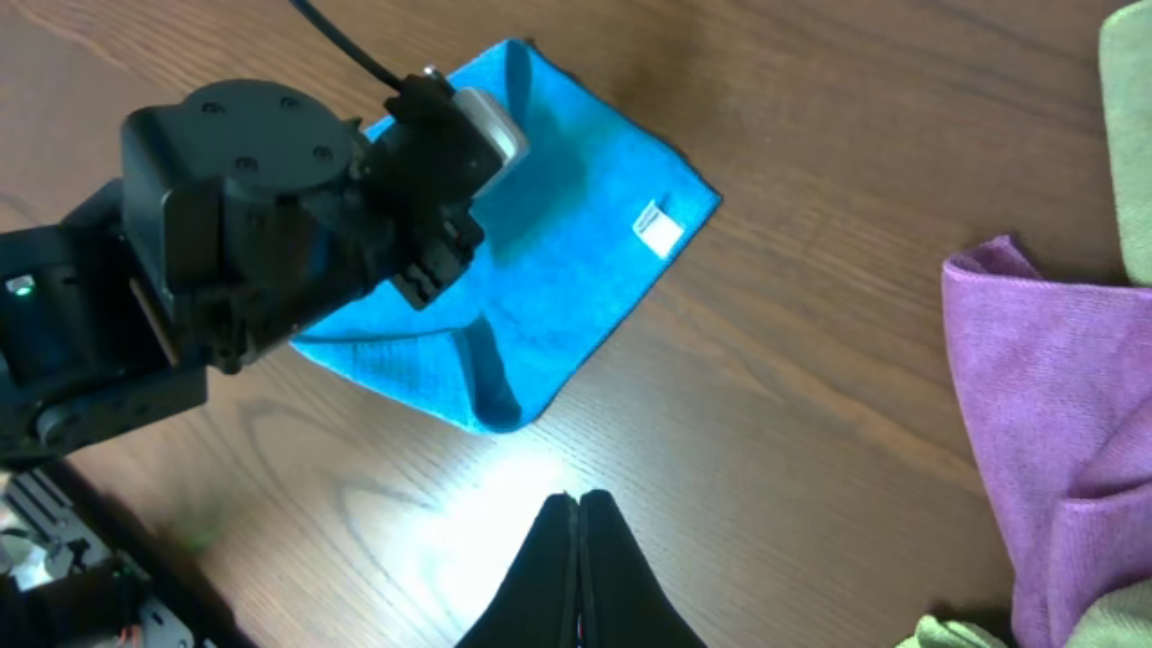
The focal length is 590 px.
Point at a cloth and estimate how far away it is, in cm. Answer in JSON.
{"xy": [474, 359], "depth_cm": 40.6}
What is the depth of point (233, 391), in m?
0.50
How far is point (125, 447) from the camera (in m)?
0.55
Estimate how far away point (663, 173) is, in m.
0.37
